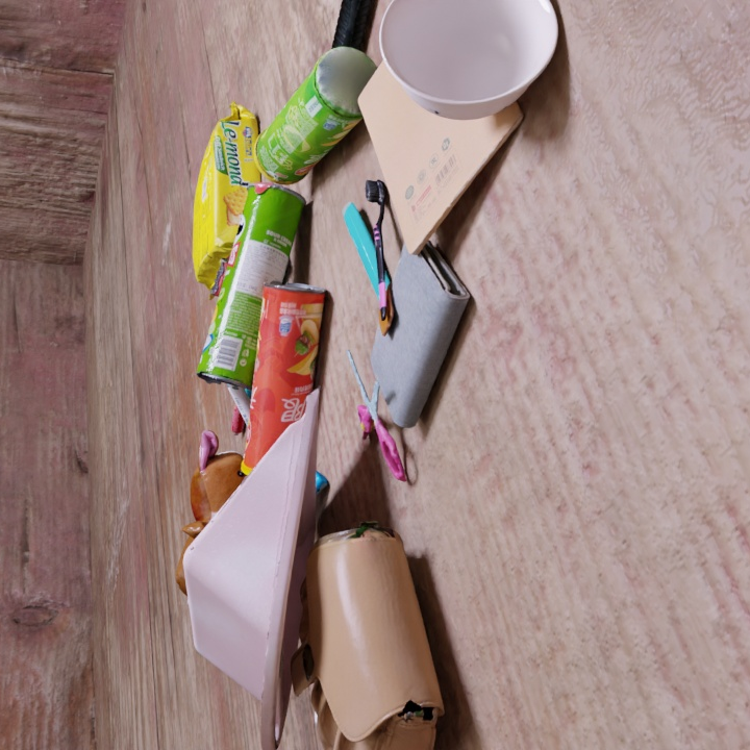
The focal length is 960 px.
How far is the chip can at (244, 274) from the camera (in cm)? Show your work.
Opposite edges: (284, 186), (219, 382)
Actual span across the view ≈ 23.8 cm
Apparent span = √((284 − 219)² + (382 − 186)²) = 206 px
Depth = focal length × actual span / apparent span = 960 × 23.8 / 206 = 110.9 cm
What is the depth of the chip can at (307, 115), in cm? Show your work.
Opposite edges: (365, 53), (266, 180)
Actual span across the view ≈ 16.8 cm
Apparent span = √((365 − 266)² + (180 − 53)²) = 161 px
Depth = focal length × actual span / apparent span = 960 × 16.8 / 161 = 100.2 cm
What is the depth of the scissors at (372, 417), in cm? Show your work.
Opposite edges: (350, 352), (391, 474)
Actual span across the view ≈ 11.4 cm
Apparent span = √((391 − 350)² + (474 − 352)²) = 129 px
Depth = focal length × actual span / apparent span = 960 × 11.4 / 129 = 84.8 cm
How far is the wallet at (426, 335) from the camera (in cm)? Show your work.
Opposite edges: (445, 258), (386, 407)
Actual span across the view ≈ 13.4 cm
Apparent span = √((445 − 386)² + (407 − 258)²) = 160 px
Depth = focal length × actual span / apparent span = 960 × 13.4 / 160 = 80.4 cm
